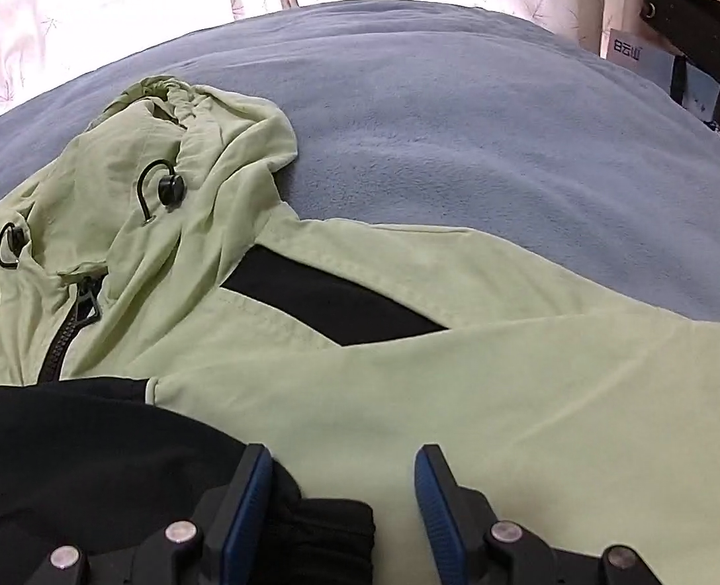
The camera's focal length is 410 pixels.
Question: Need to know the nearer one: the surface at (x=495, y=40) or the surface at (x=215, y=452).
Answer: The surface at (x=215, y=452).

Question: From the camera, how far is the surface at (x=419, y=138)? No need to be exact. Don't use digits.
Answer: Twenty-five centimetres.

Question: What's the z-distance of the surface at (x=630, y=333) from the camera? No need to be exact. Don't use digits.
Answer: Fourteen centimetres.

